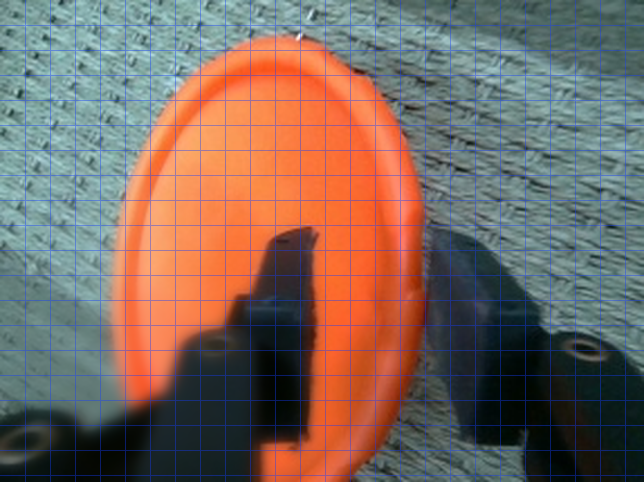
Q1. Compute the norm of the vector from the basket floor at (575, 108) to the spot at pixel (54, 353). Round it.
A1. 23 cm

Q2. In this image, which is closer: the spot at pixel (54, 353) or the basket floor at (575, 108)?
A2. the basket floor at (575, 108)

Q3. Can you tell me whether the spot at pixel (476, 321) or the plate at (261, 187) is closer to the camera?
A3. the spot at pixel (476, 321)

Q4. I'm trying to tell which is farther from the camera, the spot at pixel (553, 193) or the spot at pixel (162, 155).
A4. the spot at pixel (162, 155)

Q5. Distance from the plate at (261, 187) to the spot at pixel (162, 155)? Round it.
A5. 5 cm

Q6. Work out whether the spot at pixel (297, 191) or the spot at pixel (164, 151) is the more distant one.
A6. the spot at pixel (164, 151)

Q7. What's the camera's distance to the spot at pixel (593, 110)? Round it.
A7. 16 cm

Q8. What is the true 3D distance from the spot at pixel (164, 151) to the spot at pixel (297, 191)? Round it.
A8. 7 cm

